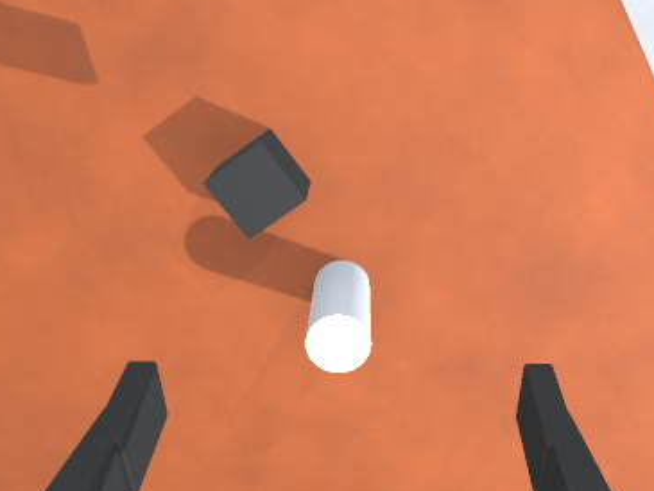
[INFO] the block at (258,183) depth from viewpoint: 0.28 m
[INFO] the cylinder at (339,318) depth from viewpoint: 0.27 m
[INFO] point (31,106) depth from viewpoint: 0.30 m
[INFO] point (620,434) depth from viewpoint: 0.35 m
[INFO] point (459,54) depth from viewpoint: 0.28 m
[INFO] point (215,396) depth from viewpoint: 0.35 m
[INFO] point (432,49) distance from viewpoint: 0.28 m
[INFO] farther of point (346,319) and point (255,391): point (255,391)
